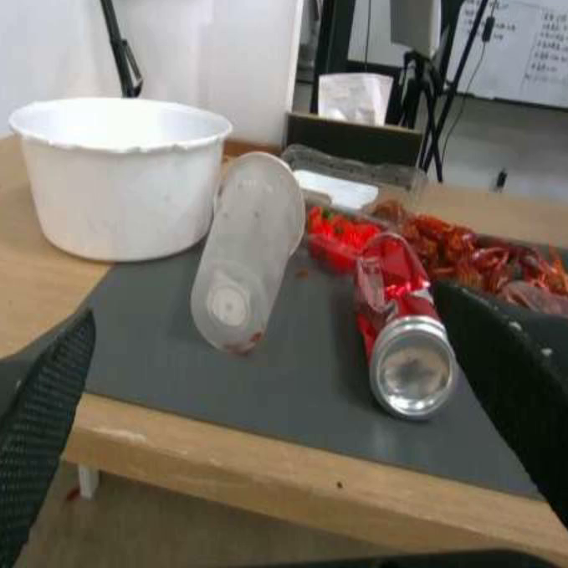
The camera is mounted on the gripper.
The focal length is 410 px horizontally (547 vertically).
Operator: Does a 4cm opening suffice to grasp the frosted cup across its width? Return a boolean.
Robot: false
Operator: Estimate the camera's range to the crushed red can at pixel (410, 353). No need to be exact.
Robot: 25cm
